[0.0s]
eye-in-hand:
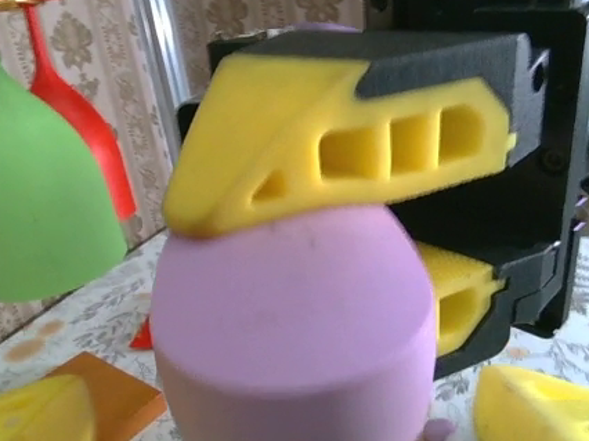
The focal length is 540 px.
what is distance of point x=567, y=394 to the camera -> Roughly 7.6 cm
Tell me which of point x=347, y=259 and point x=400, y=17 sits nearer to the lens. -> Point x=347, y=259
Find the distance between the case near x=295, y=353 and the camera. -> Roughly 6.5 cm
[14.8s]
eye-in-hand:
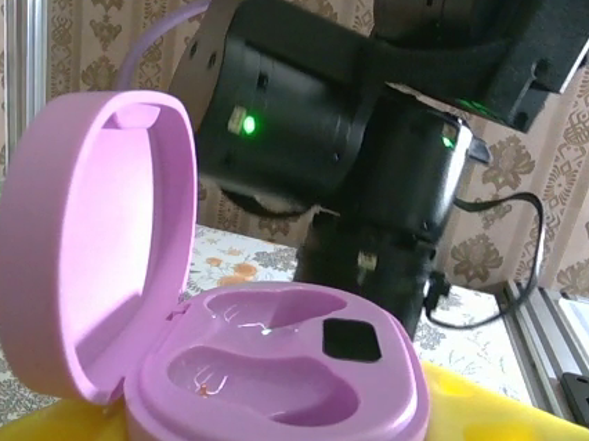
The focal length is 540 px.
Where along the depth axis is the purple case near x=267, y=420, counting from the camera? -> Roughly 6.6 cm
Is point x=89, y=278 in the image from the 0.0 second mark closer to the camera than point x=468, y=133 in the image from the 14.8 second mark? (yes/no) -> No
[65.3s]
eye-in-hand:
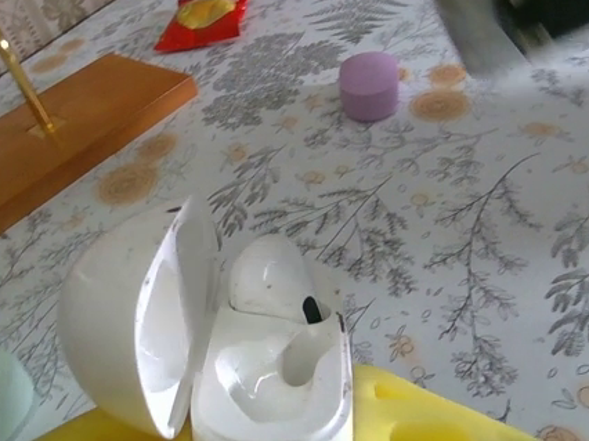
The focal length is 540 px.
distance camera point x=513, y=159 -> Roughly 31.8 cm
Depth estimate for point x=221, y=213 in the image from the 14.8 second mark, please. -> Roughly 78.8 cm
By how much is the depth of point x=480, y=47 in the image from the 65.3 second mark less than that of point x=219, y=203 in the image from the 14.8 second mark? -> 67.3 cm
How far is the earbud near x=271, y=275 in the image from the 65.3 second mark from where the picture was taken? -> Roughly 8.5 cm
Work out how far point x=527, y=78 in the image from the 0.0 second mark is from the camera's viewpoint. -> Roughly 10.1 cm
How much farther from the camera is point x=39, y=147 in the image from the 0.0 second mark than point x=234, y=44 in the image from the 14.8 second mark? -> 9.8 cm
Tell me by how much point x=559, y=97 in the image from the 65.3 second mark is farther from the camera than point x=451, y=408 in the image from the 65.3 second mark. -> Roughly 28.0 cm
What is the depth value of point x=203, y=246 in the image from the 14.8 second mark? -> Roughly 67.9 cm
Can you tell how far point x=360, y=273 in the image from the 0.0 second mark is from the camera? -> Roughly 7.5 cm
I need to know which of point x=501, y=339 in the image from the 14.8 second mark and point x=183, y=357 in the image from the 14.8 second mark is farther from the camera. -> Point x=501, y=339 in the image from the 14.8 second mark
